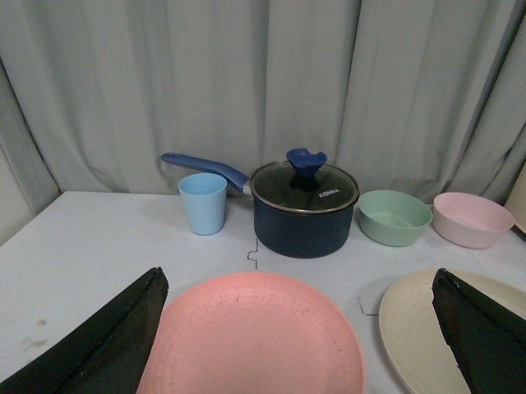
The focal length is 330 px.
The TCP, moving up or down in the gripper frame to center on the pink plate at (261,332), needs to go 10 in down.
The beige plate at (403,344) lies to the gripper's right.
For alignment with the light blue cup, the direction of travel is left.
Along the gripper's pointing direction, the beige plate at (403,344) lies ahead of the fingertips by 6 in.
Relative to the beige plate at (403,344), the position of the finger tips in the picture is higher.
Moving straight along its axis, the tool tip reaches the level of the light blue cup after 14 in.
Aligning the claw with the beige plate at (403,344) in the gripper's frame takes 6 in to the right and 10 in down.
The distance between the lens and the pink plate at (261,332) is 15 in.
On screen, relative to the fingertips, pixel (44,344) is lower.
